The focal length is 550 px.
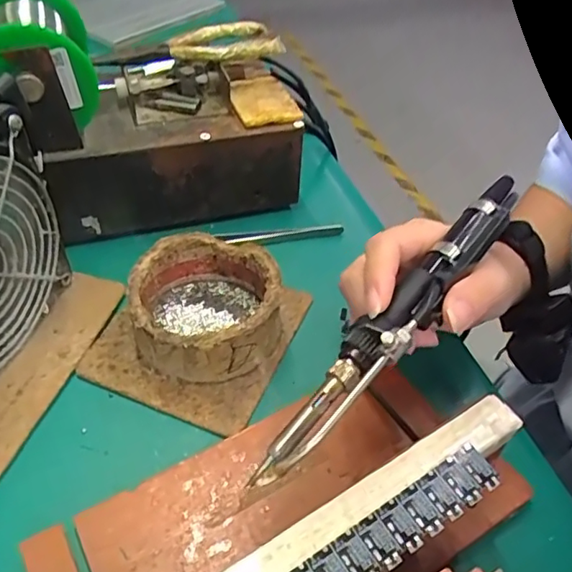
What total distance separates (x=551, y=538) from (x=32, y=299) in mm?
288

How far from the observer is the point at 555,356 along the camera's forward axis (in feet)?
1.105

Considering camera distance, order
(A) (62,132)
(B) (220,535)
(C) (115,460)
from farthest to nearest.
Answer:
(A) (62,132)
(C) (115,460)
(B) (220,535)

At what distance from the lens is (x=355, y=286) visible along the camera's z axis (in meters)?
0.276

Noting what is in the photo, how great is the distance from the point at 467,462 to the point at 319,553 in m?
0.076

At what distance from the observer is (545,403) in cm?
41.1

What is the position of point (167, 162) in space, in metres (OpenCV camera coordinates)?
(-0.076, -0.079, 0.355)

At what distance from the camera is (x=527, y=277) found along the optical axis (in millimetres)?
339

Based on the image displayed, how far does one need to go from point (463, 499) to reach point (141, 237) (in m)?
0.268

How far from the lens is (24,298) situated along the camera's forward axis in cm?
30.0

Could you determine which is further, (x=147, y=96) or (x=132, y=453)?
(x=147, y=96)

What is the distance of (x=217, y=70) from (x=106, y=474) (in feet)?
0.868

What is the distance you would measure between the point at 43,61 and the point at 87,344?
157 mm

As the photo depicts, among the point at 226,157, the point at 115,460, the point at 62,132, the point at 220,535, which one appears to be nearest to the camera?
the point at 220,535

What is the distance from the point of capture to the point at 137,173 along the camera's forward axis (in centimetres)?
35.2

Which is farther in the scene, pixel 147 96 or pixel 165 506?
pixel 147 96

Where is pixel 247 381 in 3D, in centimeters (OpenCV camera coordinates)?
(-2.1, 5.2, 30.4)

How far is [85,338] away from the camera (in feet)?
1.044

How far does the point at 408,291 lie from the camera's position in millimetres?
261

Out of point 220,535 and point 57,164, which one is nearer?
point 220,535

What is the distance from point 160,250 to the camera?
0.318 meters

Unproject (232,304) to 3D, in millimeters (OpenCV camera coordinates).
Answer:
(-33, 12, 341)
